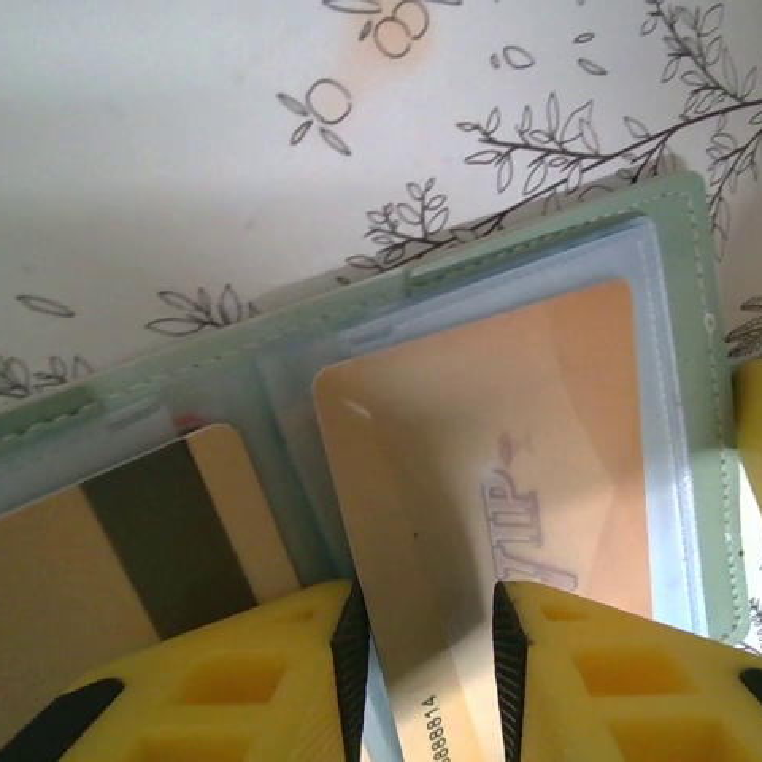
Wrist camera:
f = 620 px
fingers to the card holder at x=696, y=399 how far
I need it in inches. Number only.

2.7

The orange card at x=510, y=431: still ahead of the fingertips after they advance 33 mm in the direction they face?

no

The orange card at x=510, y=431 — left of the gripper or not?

no

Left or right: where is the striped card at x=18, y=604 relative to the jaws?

left

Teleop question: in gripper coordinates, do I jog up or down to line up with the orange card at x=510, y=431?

up

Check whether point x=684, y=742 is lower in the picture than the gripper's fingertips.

yes

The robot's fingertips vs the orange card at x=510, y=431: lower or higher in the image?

lower

